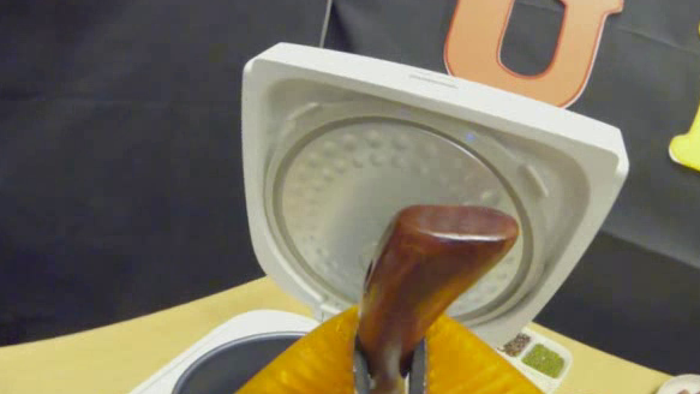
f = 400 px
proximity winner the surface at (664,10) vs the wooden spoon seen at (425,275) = The wooden spoon seen at (425,275)
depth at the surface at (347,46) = 70cm
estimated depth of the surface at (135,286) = 83cm
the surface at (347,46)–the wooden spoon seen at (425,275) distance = 71cm
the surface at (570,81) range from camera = 54cm
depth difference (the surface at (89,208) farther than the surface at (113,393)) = 41cm
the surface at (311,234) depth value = 26cm
